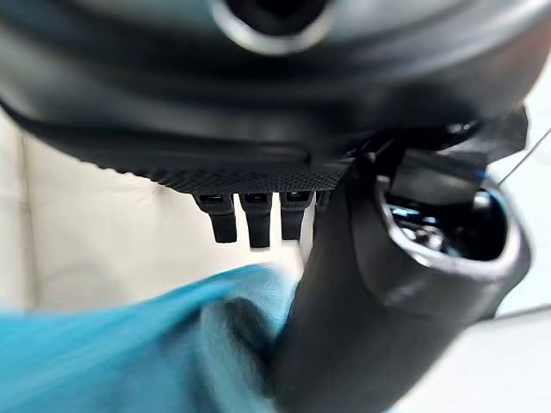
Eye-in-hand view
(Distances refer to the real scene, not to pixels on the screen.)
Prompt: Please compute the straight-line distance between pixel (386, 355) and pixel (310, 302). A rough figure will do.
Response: I get 23 millimeters.

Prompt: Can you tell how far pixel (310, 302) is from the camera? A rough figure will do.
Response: 75 millimeters from the camera.

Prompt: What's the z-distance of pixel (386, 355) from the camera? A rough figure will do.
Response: I'd estimate 62 millimeters.

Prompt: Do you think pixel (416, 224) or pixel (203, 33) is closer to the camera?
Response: Pixel (203, 33), by the look of it.

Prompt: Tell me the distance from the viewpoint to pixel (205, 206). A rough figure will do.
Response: I'd say 122 millimeters.

